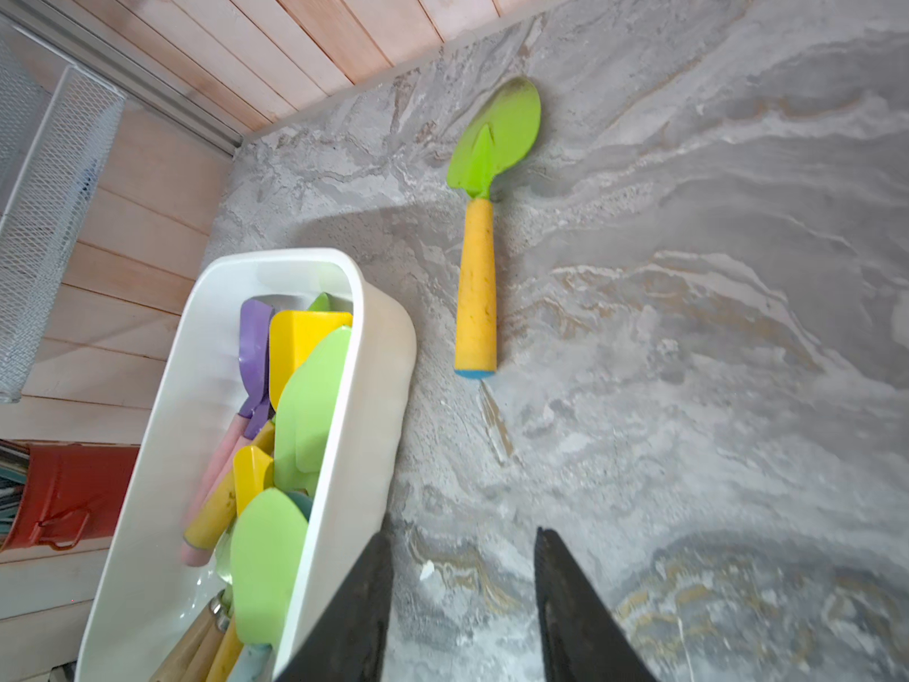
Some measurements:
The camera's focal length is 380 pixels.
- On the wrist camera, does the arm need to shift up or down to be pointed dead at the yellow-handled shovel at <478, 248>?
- up
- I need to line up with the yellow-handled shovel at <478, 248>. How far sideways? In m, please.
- 0.004 m to the right
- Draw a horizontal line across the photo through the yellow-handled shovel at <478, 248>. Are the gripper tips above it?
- no
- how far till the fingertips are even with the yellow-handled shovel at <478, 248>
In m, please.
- 0.161 m
